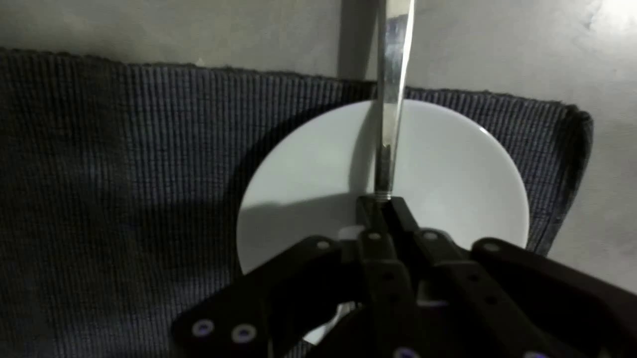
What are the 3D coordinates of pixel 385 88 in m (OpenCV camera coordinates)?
(0.026, -0.037, 0.146)

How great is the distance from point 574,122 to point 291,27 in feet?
0.431

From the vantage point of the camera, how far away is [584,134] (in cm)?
16.2

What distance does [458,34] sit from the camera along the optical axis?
0.154 metres

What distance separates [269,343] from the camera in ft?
0.291

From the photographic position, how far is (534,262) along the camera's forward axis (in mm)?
112

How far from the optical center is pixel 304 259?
4.39 inches

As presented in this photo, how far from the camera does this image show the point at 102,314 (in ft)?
0.683

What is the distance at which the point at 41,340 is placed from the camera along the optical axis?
0.213 m

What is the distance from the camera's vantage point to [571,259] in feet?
0.628

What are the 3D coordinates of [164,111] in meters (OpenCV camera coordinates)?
(-0.070, -0.031, 0.165)

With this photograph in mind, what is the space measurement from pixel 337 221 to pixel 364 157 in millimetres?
34

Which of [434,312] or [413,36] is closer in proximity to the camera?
[434,312]

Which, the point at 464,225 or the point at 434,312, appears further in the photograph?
the point at 464,225

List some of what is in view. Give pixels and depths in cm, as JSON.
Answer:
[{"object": "fork", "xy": [393, 59], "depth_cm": 14.3}]

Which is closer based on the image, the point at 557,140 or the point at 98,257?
the point at 557,140

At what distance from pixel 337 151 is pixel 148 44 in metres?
0.094

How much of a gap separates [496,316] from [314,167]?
0.099 meters
